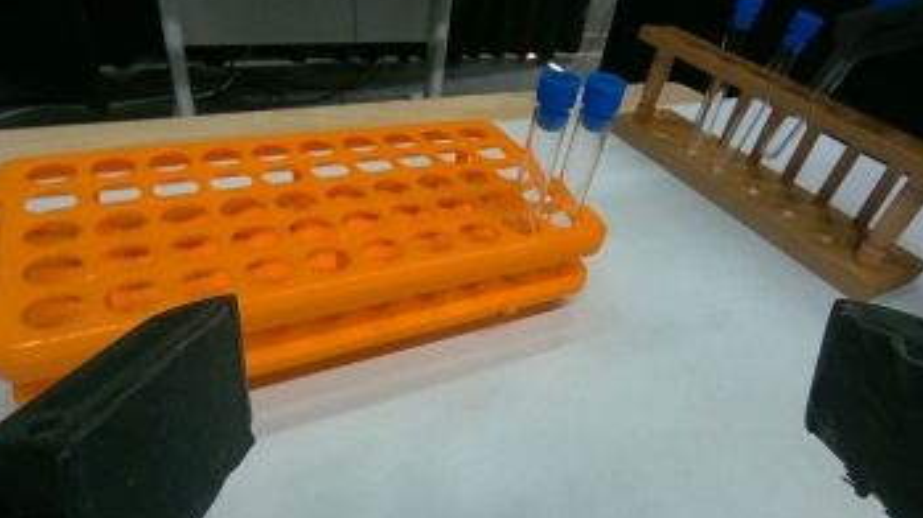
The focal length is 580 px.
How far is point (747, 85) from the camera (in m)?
0.38
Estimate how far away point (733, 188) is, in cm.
40.5
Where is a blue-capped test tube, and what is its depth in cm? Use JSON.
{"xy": [556, 91], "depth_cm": 21.7}
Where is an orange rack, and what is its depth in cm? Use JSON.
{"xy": [342, 225], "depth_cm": 24.2}
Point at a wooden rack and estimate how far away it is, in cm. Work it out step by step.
Pixel: (844, 247)
Endpoints: (755, 228), (816, 96)
Span in the image = √((816 − 755)² + (228 − 96)²) = 145 px
Physical span ≈ 8.8 cm
Distance = focal length × physical span ÷ span in the image = 580 × 8.8 ÷ 145 = 35.2 cm
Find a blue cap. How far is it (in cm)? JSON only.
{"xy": [747, 14], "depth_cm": 38.0}
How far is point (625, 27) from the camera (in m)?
1.47
